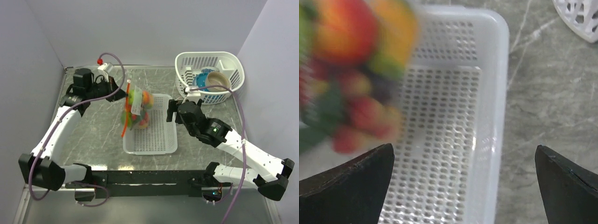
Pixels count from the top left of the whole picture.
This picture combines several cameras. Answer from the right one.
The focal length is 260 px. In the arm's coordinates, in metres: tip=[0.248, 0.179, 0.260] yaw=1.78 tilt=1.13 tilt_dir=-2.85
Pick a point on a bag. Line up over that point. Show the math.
Bag: at (342, 62)
Where the gripper would land: (498, 172)
Error right in the picture ≈ -0.136 m
Error up in the picture ≈ 0.097 m
Picture right, in the arm's axes = (cos(yaw), sin(yaw)) = (cos(1.78), sin(1.78)) = (-0.208, 0.978)
Picture up, in the arm's axes = (-sin(yaw), cos(yaw)) = (-0.978, -0.208)
Move = error right × picture right + error up × picture up = -0.136 × (-0.208, 0.978) + 0.097 × (-0.978, -0.208) = (-0.067, -0.153) m
New position = tip + move = (0.248, 0.179) + (-0.067, -0.153) = (0.181, 0.026) m
Distance to move = √((-0.067)² + (-0.153)²) = 0.167 m
Lined up before the move (within 0.02 m)? 0.167 ≥ 0.02, so no
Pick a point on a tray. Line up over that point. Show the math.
Tray: at (454, 128)
Where the gripper would land: (498, 172)
Error right in the picture ≈ -0.068 m
Error up in the picture ≈ 0.069 m
Picture right, in the arm's axes = (cos(yaw), sin(yaw)) = (cos(1.78), sin(1.78)) = (-0.208, 0.978)
Picture up, in the arm's axes = (-sin(yaw), cos(yaw)) = (-0.978, -0.208)
Move = error right × picture right + error up × picture up = -0.068 × (-0.208, 0.978) + 0.069 × (-0.978, -0.208) = (-0.053, -0.081) m
New position = tip + move = (0.248, 0.179) + (-0.053, -0.081) = (0.195, 0.098) m
Distance to move = √((-0.053)² + (-0.081)²) = 0.097 m
Lined up before the move (within 0.02 m)? 0.097 ≥ 0.02, so no
